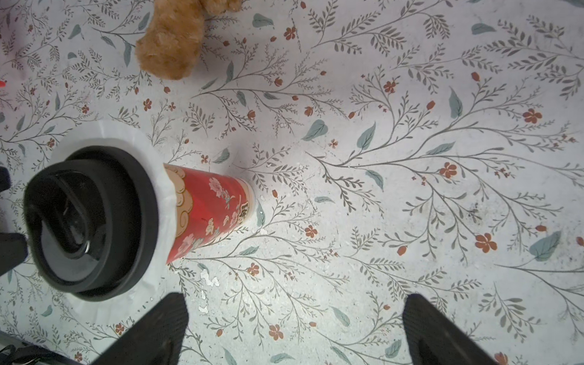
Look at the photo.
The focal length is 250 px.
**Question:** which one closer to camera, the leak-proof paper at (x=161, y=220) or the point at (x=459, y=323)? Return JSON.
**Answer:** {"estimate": "leak-proof paper at (x=161, y=220)"}

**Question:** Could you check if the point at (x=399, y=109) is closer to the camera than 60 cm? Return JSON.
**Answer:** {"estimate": true}

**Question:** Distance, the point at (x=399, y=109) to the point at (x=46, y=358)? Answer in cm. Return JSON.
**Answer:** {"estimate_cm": 63.2}

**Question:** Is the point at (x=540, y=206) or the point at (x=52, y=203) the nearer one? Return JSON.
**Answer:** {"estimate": "point at (x=52, y=203)"}

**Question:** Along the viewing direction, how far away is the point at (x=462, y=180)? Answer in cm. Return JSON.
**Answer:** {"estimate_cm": 26.0}

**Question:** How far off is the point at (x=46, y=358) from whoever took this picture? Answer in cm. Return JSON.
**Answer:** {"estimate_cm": 41.0}

